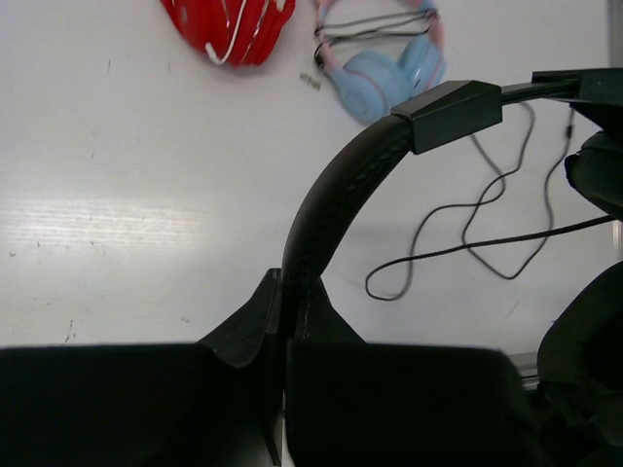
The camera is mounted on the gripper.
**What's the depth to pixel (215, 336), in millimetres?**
Approximately 86 millimetres.

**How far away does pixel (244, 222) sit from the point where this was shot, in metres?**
About 0.467 metres from the camera.

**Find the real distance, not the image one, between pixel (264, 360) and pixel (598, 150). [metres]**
Straight line: 0.118 metres.

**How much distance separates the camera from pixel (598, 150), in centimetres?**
Its depth is about 11.6 centimetres.

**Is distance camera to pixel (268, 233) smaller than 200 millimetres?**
No.

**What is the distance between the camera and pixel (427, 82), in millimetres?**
The depth is 471 millimetres.

